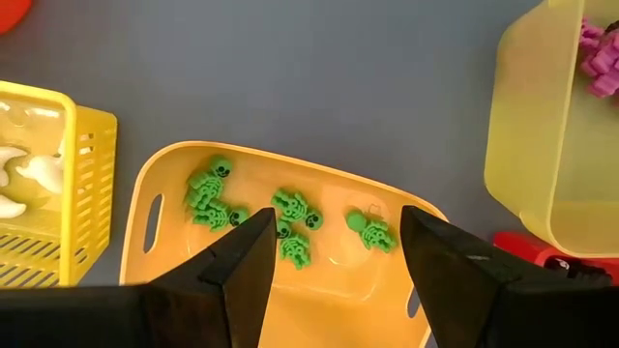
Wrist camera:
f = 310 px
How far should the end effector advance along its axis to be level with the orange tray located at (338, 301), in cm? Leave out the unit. 6.9
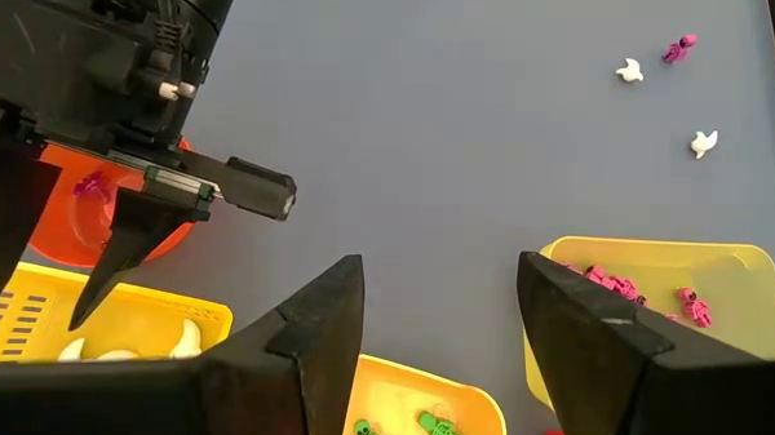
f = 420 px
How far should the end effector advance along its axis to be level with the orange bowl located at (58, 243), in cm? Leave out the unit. 16.8
